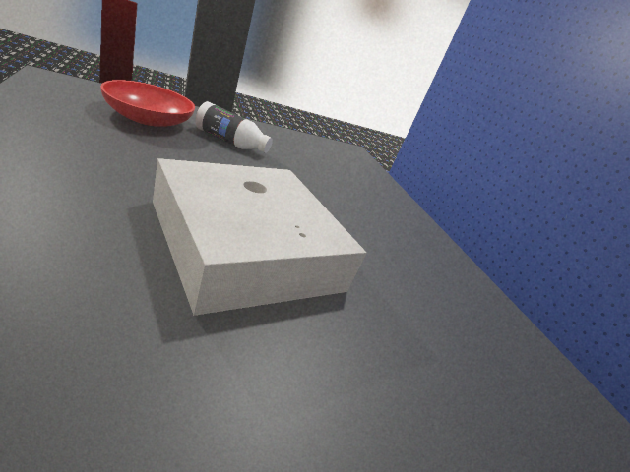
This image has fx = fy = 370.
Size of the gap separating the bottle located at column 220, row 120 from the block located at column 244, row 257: 16 cm
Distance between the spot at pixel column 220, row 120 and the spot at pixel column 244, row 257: 42 cm
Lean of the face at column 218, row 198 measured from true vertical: 90°
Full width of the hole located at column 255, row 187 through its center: 3 cm
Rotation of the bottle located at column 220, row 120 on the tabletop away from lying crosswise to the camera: 20°
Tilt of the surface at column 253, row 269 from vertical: 0°
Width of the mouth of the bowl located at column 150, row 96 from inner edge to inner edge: 14 cm
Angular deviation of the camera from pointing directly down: 60°
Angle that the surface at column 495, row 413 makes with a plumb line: 90°
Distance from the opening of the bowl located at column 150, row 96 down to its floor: 4 cm
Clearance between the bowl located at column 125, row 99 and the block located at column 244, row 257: 21 cm
